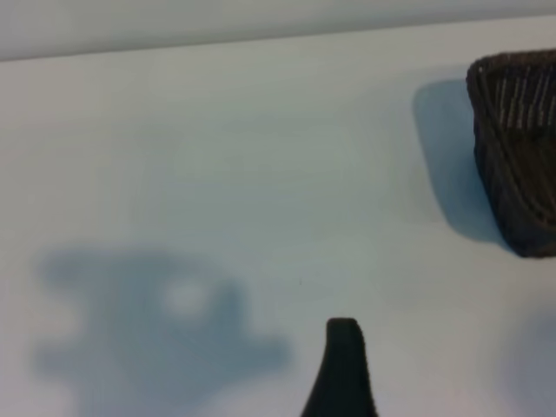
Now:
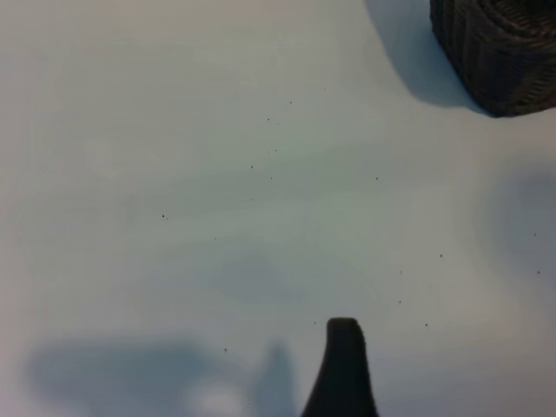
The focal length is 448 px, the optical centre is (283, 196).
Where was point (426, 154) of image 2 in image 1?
[456, 289]
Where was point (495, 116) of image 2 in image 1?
[523, 257]
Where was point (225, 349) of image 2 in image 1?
out of view
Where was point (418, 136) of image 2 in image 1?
[450, 270]
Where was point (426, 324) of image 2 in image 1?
out of view
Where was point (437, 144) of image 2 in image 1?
[466, 280]
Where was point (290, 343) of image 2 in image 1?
out of view
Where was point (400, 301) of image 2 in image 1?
out of view
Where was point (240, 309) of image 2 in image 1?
out of view
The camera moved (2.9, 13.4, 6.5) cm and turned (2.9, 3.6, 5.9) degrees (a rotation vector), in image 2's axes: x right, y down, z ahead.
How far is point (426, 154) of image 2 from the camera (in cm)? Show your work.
Match in image 1: (456, 289)
Lens distortion: small
Without the rotation = (456, 289) rotated by (-2.9, -3.6, -5.9) degrees = (436, 294)
Disparity in y = 294 − 154 = 140 px
Pixels from centre = 294 − 196 = 98 px
Depth = (focal length × move down − pixels from centre × move ahead) / disparity = (448 × 13.4 − 98 × 6.5) / 140 = (6003.2 − 637) / 140 = 5366.2 / 140 = 38.3 cm
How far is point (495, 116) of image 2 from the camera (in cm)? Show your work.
Match in image 1: (523, 257)
Lens distortion: small
Without the rotation = (523, 257) rotated by (-2.9, -3.6, -5.9) degrees = (495, 255)
Disparity in y = 255 − 116 = 139 px
Pixels from centre = 255 − 196 = 59 px
Depth = (focal length × move down − pixels from centre × move ahead) / disparity = (448 × 13.4 − 59 × 6.5) / 139 = (6003.2 − 383.5) / 139 = 5619.7 / 139 = 40.4 cm
